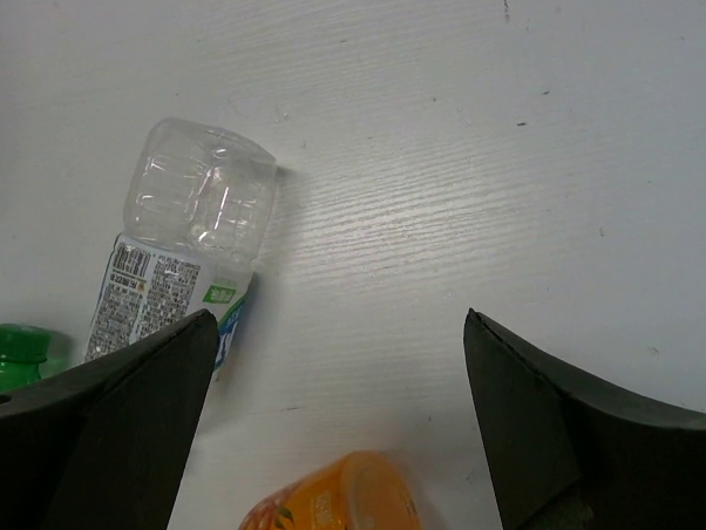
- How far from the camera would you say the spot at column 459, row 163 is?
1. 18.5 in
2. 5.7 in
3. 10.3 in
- 3.
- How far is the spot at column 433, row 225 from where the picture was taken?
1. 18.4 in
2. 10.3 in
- 2.
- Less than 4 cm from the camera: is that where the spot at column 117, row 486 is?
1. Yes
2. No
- 2.
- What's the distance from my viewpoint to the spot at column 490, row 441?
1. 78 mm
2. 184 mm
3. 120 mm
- 3.
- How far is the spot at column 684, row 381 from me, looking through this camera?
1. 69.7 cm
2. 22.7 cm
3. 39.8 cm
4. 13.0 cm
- 2.
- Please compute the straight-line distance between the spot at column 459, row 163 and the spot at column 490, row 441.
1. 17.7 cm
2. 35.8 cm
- 1.
